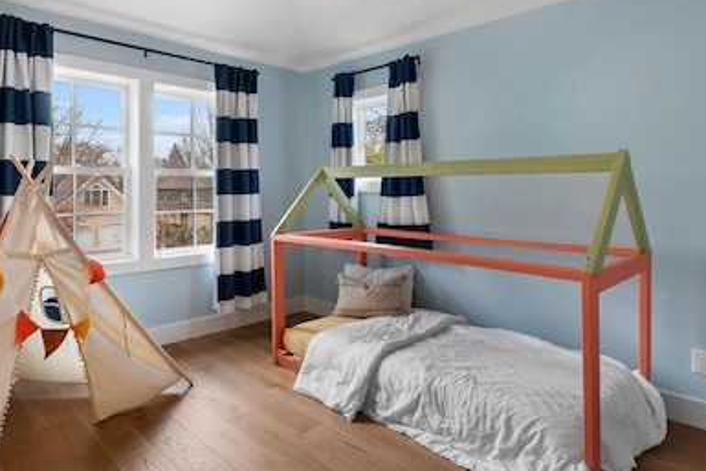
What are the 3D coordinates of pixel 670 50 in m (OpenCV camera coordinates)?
(1.62, -0.98, 2.46)

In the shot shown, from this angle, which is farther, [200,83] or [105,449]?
[200,83]

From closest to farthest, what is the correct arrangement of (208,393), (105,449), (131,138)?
1. (105,449)
2. (208,393)
3. (131,138)

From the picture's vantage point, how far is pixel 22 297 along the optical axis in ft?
5.79

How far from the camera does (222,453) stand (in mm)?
2056

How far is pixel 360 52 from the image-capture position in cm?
370

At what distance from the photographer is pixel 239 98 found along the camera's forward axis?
354 centimetres

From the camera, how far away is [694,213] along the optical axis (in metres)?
2.47

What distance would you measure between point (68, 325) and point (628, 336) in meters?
2.95

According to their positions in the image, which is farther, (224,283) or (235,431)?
(224,283)

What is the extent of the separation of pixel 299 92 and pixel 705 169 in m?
3.02

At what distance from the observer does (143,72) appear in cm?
307

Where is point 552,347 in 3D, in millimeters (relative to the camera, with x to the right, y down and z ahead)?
(1038, 574, 2619)

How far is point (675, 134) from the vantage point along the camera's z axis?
2.49 m

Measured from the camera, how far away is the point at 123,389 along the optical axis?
234cm

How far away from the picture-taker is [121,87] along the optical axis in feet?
10.1

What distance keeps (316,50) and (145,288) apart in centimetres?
239

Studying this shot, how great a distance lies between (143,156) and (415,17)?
2209mm

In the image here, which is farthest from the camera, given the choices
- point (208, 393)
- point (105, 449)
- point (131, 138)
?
point (131, 138)

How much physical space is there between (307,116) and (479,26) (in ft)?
5.65

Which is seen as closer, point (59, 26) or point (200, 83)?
point (59, 26)

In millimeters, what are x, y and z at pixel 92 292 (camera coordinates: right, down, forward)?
(-1303, 273, 2156)

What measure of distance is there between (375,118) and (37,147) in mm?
2501
